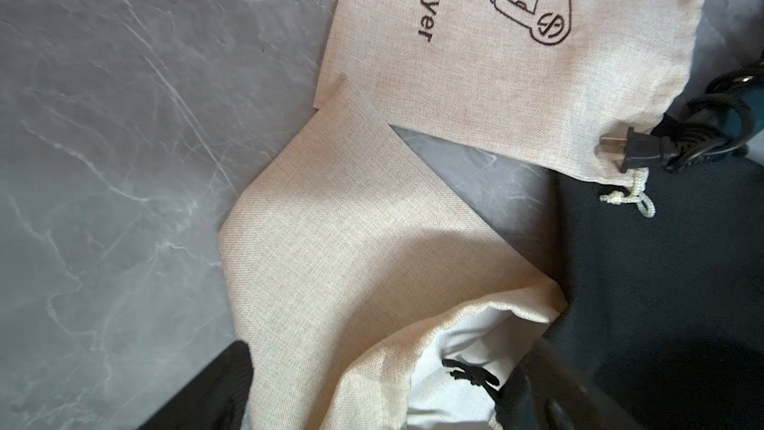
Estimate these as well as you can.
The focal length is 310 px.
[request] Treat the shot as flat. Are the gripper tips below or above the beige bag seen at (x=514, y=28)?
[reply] Below.
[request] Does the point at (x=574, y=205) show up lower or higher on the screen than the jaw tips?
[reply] Higher.
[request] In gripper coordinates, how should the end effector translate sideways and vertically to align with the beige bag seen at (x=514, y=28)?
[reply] Right: 88 millimetres, then up: 82 millimetres.
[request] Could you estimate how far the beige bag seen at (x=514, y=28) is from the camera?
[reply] 218 millimetres.
